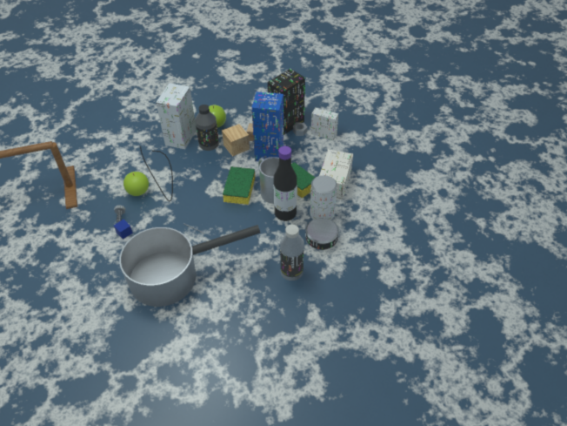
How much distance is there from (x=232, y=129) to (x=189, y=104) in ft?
0.477

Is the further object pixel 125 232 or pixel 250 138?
pixel 250 138

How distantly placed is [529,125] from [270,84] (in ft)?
2.694

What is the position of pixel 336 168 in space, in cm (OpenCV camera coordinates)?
(14.8, -12.2, 159.8)

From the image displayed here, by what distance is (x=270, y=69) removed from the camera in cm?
200.5

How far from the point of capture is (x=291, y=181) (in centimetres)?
145.4

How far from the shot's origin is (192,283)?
141.5cm

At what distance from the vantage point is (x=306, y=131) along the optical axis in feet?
5.855

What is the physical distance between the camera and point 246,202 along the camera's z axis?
159.0cm

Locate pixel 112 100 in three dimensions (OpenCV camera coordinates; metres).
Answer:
(-0.558, -0.366, 1.898)

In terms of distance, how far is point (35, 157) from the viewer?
1.727 meters

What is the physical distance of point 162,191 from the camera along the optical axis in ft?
5.343

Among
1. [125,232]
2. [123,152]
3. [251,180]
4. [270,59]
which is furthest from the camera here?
[270,59]

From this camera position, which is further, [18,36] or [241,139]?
[18,36]

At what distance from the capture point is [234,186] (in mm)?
1596

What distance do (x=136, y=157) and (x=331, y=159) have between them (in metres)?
0.582

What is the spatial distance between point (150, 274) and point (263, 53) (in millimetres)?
987
